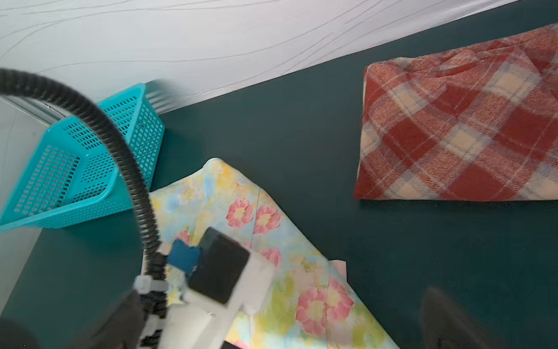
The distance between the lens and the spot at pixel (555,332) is 269 mm.
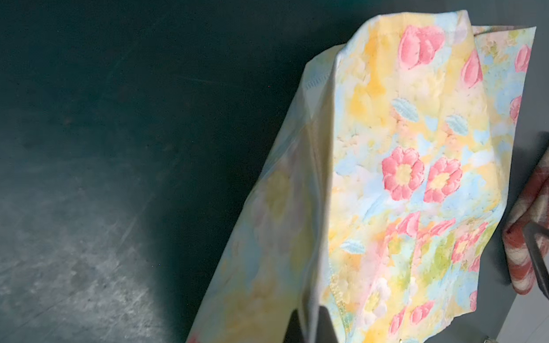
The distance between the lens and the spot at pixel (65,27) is 122 mm.
